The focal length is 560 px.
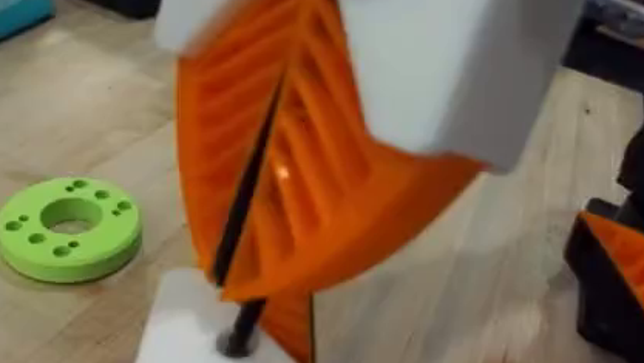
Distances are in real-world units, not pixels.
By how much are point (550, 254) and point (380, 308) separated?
18.3cm

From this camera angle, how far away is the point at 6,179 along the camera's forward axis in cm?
41.0

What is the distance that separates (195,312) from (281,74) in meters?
0.061

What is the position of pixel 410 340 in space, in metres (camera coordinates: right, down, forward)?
(0.058, 0.105, 0.368)

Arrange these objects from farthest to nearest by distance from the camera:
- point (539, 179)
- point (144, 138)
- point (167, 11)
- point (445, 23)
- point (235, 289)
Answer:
point (539, 179) > point (144, 138) > point (167, 11) > point (235, 289) > point (445, 23)

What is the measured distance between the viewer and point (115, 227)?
36.4 centimetres

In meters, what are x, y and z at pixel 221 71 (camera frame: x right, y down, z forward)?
(-0.027, -0.029, 0.151)

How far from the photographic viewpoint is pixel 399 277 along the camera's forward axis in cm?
41.6

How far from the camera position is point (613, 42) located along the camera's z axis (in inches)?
71.29

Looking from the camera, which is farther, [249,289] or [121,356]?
[121,356]

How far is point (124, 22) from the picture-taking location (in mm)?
680

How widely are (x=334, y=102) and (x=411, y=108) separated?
2.7 cm

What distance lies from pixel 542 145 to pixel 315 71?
573 mm

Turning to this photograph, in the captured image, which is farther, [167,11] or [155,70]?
[155,70]

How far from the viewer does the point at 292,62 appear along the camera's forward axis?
13.4 centimetres

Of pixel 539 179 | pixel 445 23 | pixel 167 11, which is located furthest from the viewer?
pixel 539 179

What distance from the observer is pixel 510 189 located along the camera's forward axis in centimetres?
55.4

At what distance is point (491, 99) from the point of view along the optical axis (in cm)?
10.9

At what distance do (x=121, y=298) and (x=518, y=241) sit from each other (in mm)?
327

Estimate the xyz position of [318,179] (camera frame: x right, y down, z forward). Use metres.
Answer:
(-0.001, 0.000, 0.125)

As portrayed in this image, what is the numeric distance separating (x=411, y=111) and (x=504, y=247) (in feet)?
1.311

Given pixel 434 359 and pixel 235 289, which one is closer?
pixel 235 289

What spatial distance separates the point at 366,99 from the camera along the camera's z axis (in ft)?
0.363
